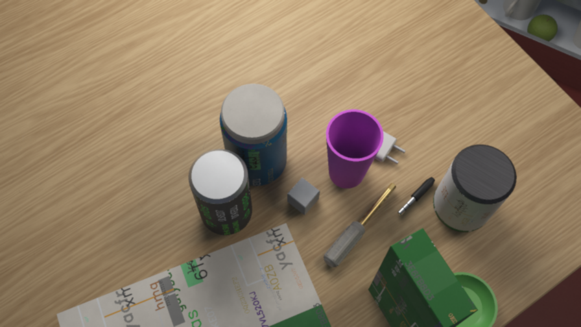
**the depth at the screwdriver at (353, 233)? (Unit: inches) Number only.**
31.7

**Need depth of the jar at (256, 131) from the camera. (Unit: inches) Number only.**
28.7

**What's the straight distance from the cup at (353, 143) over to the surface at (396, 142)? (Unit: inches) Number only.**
3.0

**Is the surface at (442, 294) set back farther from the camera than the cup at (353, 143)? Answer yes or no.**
No.

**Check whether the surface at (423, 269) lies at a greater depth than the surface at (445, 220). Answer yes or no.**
No.

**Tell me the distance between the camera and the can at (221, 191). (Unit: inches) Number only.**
28.2

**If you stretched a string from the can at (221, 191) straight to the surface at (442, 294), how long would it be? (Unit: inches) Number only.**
10.2

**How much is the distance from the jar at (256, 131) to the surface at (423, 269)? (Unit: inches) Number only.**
9.4

